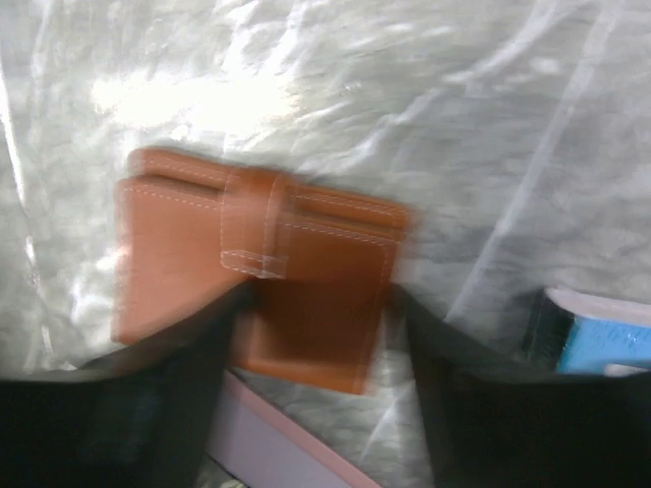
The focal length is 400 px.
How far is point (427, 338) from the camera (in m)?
0.09
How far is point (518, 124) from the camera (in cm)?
13.9
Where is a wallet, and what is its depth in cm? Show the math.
Position in the image: (209, 226)
Endpoints: (121, 239), (387, 298)
Size in pixels = √((387 − 121)² + (298 − 239)²) = 272 px
Physical size ≈ 9.7 cm
Depth = focal length × physical size ÷ size in pixels = 400 × 9.7 ÷ 272 = 14.3 cm
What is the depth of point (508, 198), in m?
0.15
